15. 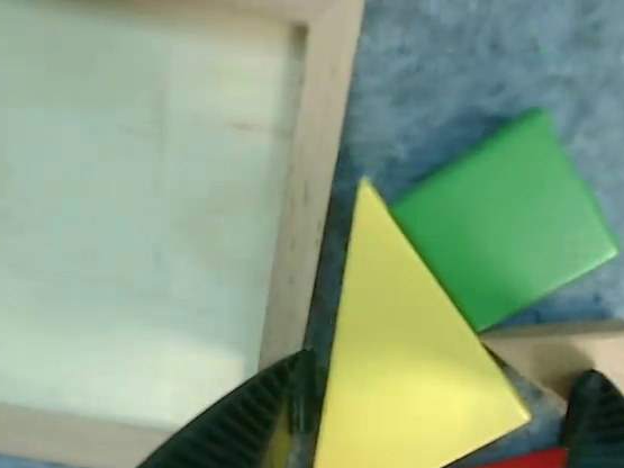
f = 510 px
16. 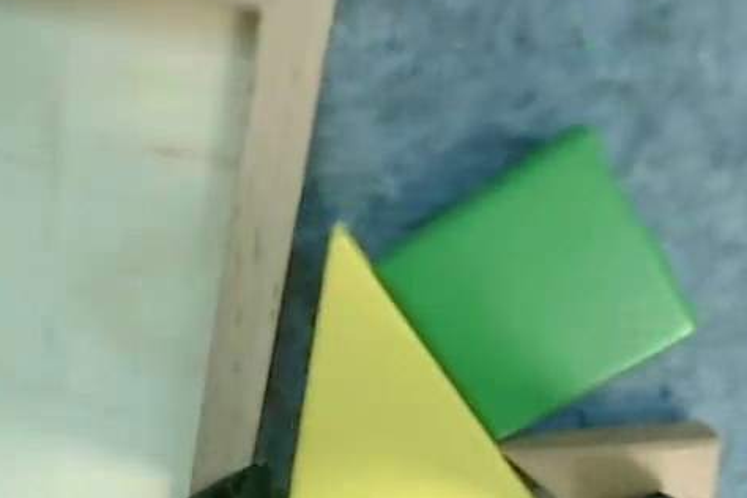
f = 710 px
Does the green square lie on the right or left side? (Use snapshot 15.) Right
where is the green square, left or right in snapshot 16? Right
